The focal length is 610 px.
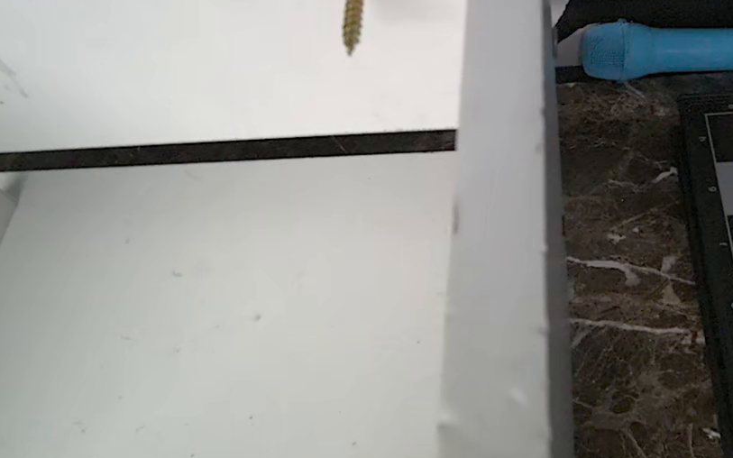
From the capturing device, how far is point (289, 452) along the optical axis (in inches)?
7.32

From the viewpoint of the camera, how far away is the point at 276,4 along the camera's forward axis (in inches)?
5.99

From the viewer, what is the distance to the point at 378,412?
182mm

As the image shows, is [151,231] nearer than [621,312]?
Yes

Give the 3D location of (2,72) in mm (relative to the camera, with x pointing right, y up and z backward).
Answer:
(-96, 41, -190)

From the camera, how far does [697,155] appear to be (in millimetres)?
389

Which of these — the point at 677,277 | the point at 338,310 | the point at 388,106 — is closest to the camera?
the point at 388,106

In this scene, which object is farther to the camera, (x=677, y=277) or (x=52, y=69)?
(x=677, y=277)

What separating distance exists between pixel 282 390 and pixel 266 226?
0.053 m

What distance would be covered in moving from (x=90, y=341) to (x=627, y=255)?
340mm

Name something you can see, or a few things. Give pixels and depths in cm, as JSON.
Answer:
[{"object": "blue cylinder", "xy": [710, 49], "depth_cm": 43.9}]

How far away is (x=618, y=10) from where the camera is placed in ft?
1.478

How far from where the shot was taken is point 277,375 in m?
0.197

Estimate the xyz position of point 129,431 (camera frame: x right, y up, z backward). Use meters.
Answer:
(-0.064, -0.053, -0.203)

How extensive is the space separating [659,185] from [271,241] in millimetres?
336

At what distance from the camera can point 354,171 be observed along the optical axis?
21.8cm

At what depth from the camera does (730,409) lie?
330 millimetres

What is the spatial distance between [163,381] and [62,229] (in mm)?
71
